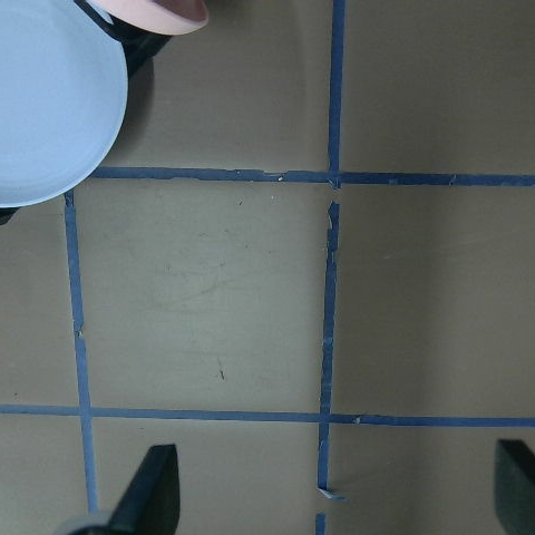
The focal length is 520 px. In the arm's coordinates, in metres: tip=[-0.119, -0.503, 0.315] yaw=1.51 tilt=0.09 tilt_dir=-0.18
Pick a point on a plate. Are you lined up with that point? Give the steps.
Plate: pixel (29, 88)
Spot straight below the gripper: (310, 261)
Error right in the image: about -0.233 m
Error up in the image: about 0.155 m
Image right, in the arm's axes = (cos(yaw), sin(yaw)) = (cos(1.51), sin(1.51)) = (0.061, 0.998)
Image up, in the arm's axes = (-sin(yaw), cos(yaw)) = (-0.998, 0.061)
Move = error right * image right + error up * image up = -0.233 * (0.061, 0.998) + 0.155 * (-0.998, 0.061) = (-0.169, -0.223) m
Target = tip + move = (-0.119, -0.503) + (-0.169, -0.223) = (-0.288, -0.726) m
Length of the move = sqrt((-0.169)^2 + (-0.223)^2) = 0.280 m
Lined up (within 0.02 m)? 0.280 >= 0.02, so no
